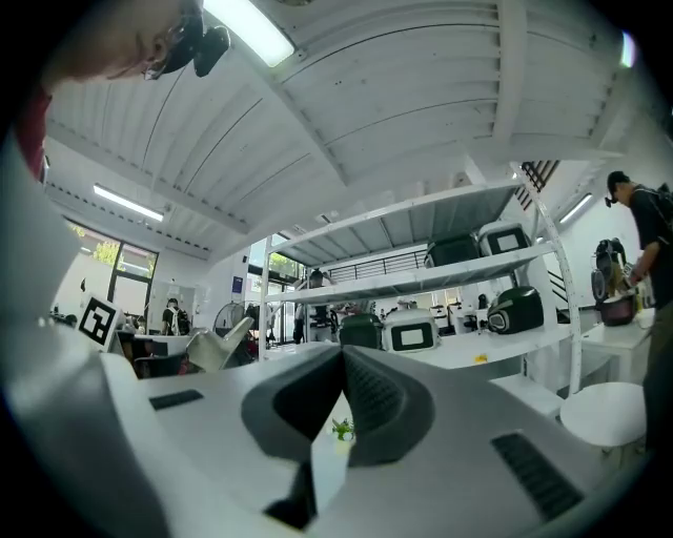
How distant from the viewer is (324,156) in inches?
53.50

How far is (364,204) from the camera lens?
370.6 cm

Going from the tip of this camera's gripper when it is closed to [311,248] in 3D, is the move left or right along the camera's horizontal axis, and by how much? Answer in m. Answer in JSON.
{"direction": "left", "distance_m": 0.256}

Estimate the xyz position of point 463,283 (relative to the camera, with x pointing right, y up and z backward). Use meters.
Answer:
(0.975, -0.135, -1.084)

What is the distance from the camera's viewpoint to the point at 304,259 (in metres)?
1.595

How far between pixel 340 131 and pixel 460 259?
1562 millimetres

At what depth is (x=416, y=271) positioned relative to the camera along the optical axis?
734 millimetres

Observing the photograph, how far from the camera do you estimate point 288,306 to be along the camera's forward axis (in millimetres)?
5502

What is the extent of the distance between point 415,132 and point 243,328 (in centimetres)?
204.9

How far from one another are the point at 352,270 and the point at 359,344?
674.7 centimetres

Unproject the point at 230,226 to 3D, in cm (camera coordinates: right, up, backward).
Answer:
(-187.0, 67.6, -231.9)

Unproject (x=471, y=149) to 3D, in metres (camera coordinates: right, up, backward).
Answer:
(1.390, 1.249, -1.167)

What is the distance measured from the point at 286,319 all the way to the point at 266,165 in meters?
4.951

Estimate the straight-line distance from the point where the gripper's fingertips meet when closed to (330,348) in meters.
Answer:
0.006

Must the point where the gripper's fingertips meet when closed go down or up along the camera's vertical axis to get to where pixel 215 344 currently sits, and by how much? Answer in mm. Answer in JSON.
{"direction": "down", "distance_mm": 74}

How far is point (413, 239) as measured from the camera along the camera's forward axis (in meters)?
1.292

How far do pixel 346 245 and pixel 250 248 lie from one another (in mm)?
4473

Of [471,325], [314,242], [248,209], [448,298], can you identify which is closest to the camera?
[314,242]

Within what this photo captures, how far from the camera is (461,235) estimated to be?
0.787m

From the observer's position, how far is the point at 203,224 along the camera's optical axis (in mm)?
2421

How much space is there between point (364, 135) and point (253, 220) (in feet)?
7.258

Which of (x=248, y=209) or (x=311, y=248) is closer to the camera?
(x=311, y=248)

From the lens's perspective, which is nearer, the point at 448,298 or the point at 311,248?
the point at 311,248

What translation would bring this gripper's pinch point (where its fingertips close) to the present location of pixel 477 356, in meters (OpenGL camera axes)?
(0.601, -0.342, -0.398)

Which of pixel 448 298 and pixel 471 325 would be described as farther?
pixel 448 298

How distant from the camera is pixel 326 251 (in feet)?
4.785

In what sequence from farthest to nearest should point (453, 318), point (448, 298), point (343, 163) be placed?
point (448, 298) → point (453, 318) → point (343, 163)
